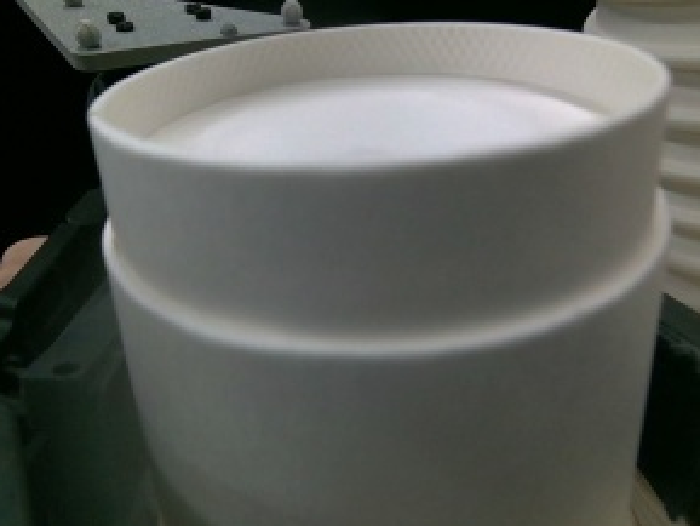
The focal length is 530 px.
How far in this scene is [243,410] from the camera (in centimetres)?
5.2

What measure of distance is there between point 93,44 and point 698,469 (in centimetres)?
15.8

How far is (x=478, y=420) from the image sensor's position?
5.2cm

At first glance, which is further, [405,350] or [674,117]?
[674,117]

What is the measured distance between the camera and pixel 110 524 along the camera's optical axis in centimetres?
7.0

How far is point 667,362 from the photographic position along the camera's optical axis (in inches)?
2.89

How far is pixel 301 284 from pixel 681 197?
0.10 metres

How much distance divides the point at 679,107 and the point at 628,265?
70 millimetres

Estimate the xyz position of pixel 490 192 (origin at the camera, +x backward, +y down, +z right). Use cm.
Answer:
(-4.4, -0.6, 1.2)

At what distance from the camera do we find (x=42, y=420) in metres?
0.06

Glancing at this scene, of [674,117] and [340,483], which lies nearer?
[340,483]

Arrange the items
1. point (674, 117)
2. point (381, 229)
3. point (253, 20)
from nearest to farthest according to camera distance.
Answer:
point (381, 229)
point (674, 117)
point (253, 20)

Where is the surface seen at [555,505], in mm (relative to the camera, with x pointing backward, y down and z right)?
(-61, 28, 24)

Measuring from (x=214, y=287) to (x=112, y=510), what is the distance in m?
0.04

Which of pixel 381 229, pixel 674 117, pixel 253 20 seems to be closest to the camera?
pixel 381 229

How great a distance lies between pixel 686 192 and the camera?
0.11 meters

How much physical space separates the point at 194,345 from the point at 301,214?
19mm

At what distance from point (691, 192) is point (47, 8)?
0.598 feet

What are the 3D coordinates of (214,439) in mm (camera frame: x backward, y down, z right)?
(-56, 19, -15)

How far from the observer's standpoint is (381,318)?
47 millimetres

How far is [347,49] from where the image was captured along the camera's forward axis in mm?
93

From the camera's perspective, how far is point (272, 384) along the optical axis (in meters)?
0.05

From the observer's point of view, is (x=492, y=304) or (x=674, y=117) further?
(x=674, y=117)
